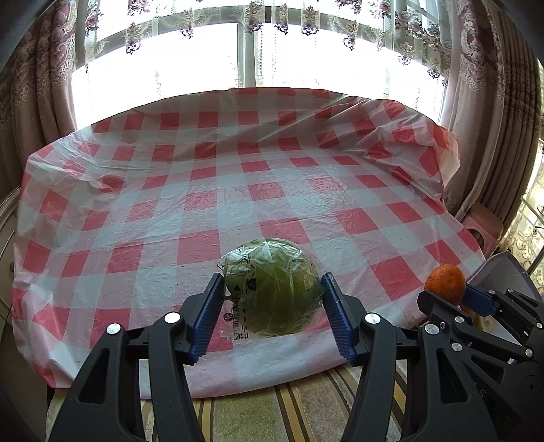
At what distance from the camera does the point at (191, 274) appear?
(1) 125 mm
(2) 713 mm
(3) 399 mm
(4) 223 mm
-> (4)
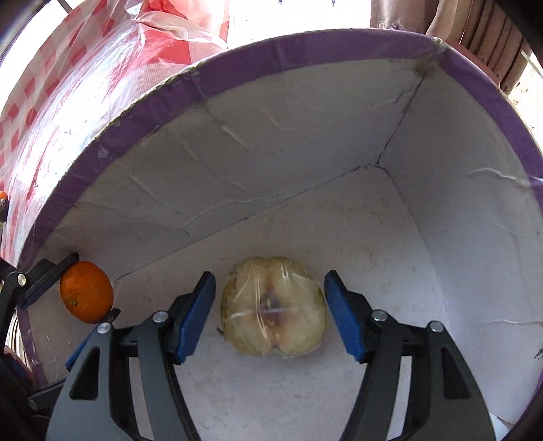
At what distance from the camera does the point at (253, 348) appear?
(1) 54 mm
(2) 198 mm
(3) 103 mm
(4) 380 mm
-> (3)
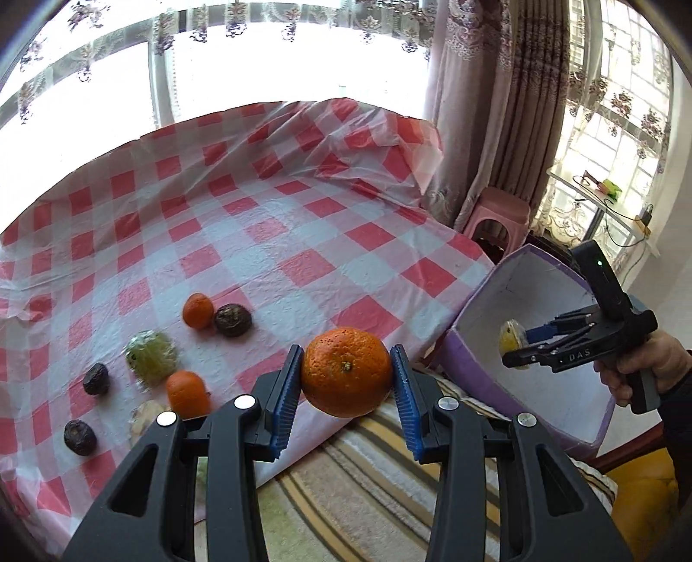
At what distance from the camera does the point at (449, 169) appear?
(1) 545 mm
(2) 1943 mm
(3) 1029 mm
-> (3)
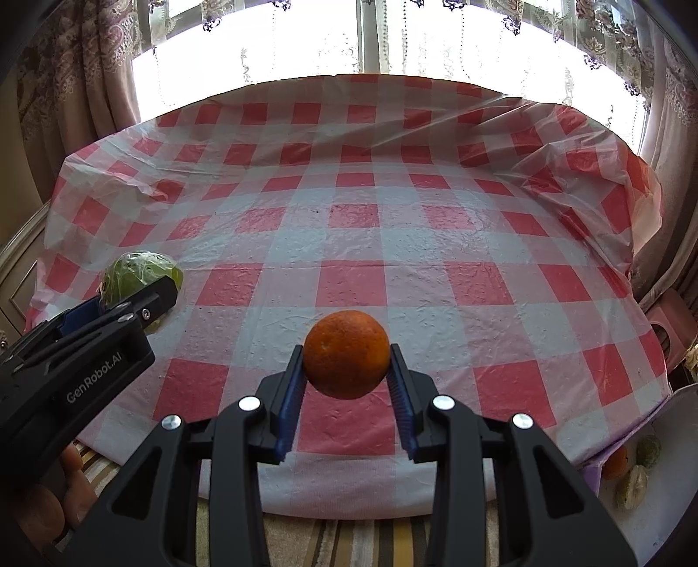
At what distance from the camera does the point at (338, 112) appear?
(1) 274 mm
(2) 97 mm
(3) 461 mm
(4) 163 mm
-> (3)
